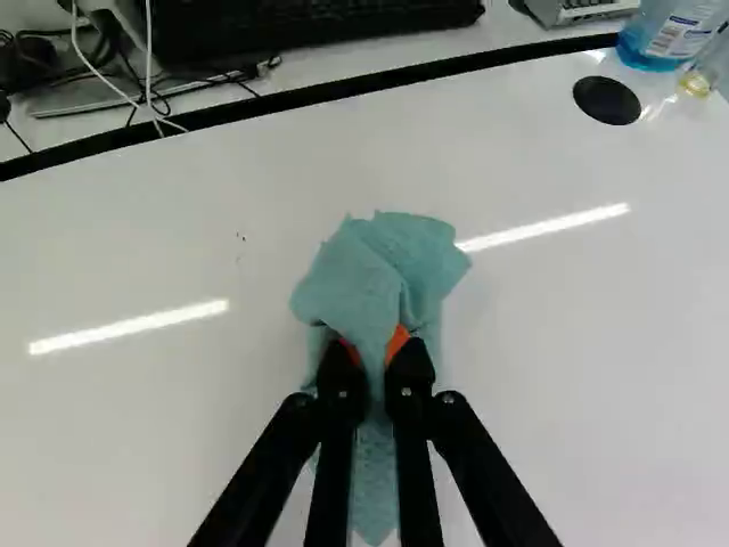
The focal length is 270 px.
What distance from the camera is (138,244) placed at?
28.2 centimetres

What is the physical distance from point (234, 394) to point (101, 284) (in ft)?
0.60

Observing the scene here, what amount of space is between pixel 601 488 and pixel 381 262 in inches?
10.27

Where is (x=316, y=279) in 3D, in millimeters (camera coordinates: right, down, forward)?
(-31, -2, 146)

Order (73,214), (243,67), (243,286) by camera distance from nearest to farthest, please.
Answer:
1. (243,286)
2. (73,214)
3. (243,67)

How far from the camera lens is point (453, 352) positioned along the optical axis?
0.25m

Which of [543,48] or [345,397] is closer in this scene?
[345,397]

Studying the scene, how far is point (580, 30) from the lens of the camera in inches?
15.31

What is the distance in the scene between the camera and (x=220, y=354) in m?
0.24

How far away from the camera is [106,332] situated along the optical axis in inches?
9.89

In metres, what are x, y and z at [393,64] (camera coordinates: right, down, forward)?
(0.025, -0.298, 0.366)

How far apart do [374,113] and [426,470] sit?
37.4 cm

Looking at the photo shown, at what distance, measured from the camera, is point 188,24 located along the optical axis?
34.1cm

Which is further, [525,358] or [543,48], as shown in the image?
[543,48]

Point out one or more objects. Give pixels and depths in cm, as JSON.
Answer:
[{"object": "table", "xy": [558, 332], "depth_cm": 25.3}]

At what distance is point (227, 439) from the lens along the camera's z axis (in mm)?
222

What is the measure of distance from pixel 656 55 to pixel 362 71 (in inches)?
15.79

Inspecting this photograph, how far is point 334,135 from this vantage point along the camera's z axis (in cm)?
33.0
